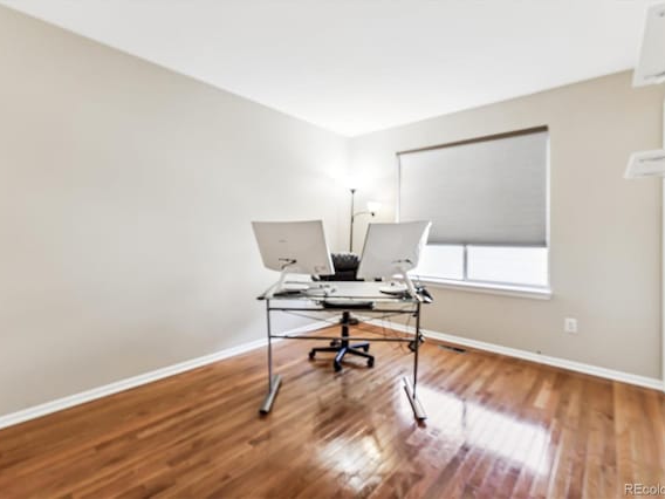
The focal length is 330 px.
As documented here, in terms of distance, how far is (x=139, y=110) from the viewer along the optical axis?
2.54 meters

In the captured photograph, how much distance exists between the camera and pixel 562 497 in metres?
1.51

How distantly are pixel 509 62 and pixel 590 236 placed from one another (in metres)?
1.57

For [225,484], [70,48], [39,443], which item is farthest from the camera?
[70,48]

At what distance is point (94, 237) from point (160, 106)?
1166mm

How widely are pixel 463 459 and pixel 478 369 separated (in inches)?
51.2

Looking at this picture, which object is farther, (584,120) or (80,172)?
(584,120)

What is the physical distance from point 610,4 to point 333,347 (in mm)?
3137

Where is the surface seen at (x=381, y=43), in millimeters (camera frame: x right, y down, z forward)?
(338, -1446, 2346)

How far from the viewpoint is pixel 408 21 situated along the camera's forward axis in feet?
6.91

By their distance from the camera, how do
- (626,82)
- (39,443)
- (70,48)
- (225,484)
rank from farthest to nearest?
(626,82), (70,48), (39,443), (225,484)

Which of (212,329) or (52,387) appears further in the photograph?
(212,329)

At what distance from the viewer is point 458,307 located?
3.59m

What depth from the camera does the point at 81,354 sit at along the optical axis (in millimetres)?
2285

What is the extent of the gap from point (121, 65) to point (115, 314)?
186cm

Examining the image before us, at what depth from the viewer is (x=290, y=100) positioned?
10.9 ft

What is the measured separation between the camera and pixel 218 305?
311cm

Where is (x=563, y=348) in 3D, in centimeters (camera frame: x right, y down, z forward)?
(203, 87, 298)

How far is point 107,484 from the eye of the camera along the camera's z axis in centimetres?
156

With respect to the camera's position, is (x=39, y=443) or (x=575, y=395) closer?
(x=39, y=443)

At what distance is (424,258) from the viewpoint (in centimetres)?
403

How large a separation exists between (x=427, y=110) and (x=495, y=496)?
332cm

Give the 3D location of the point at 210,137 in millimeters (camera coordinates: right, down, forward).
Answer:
(-1120, -1021, 3006)
